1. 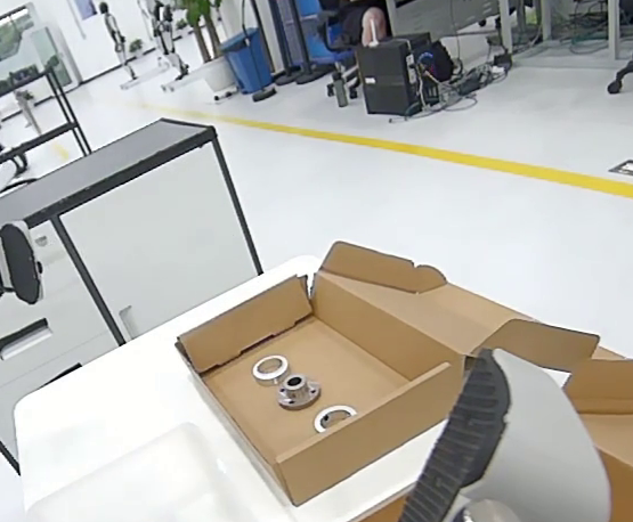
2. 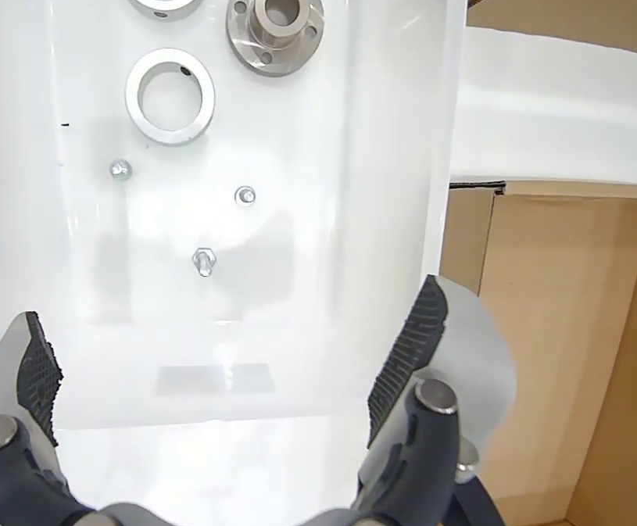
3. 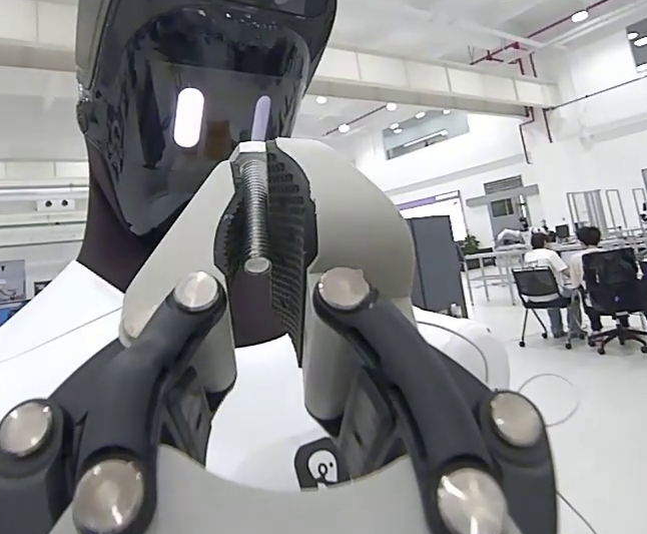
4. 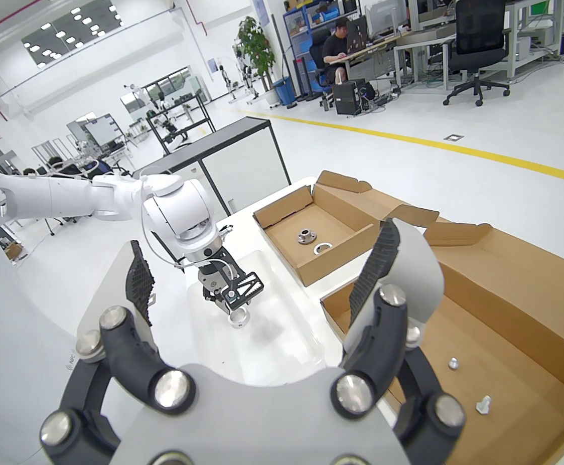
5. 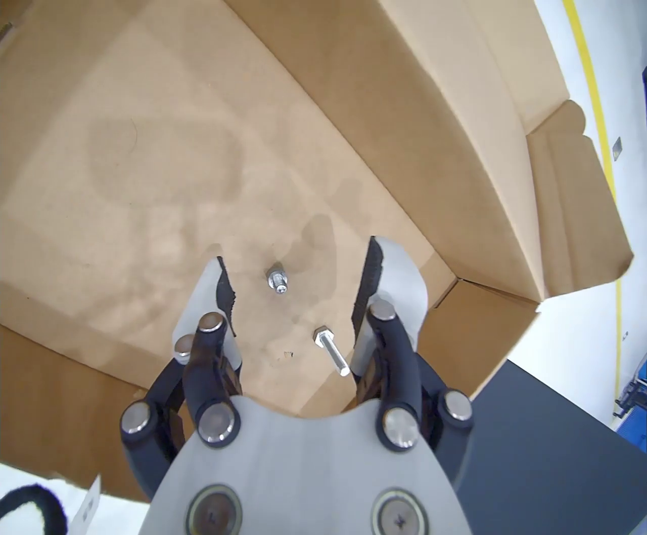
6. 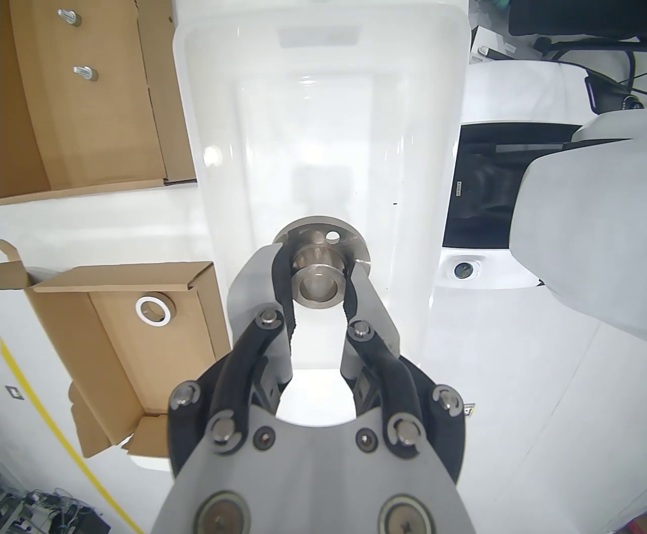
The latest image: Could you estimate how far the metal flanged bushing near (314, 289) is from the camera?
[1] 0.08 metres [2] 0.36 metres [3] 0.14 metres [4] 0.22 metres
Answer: 3
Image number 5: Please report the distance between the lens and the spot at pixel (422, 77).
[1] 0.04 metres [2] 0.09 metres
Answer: 2
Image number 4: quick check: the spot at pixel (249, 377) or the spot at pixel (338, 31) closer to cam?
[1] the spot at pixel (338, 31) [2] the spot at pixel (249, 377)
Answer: 2
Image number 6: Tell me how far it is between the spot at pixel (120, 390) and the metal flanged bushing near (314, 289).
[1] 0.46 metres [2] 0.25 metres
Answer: 1
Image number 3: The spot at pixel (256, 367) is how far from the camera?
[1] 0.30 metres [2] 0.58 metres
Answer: 1
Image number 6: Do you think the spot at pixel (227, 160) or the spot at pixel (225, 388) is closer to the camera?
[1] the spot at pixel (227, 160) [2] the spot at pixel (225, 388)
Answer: 2
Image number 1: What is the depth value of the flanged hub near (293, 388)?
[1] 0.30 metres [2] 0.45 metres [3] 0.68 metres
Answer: 3
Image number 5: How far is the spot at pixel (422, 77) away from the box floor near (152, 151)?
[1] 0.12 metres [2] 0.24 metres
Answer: 1
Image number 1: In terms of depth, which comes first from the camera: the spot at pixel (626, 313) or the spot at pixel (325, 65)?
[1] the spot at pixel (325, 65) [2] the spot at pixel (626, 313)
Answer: 2
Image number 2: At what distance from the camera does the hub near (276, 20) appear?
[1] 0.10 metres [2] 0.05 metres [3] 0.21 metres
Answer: 3
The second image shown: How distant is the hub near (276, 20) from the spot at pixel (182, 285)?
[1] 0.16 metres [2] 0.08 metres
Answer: 1
